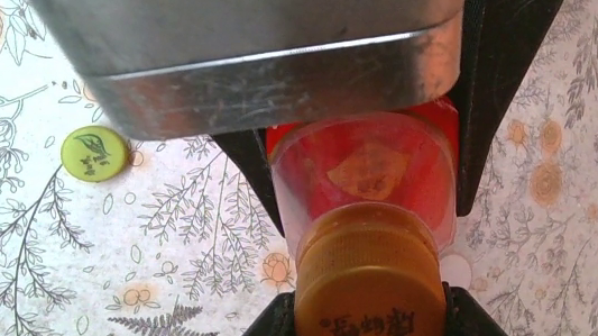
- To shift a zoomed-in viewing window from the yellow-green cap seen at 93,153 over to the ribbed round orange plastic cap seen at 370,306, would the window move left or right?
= right
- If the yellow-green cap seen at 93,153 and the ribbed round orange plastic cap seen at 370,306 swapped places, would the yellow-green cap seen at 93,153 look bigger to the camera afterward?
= yes
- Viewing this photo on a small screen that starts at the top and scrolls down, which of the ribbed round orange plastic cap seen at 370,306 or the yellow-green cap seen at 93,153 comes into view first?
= the yellow-green cap
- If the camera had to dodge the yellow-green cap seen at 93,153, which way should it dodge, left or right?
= right
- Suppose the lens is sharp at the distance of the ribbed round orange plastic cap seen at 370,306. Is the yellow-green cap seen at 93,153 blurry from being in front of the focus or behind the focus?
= behind the focus
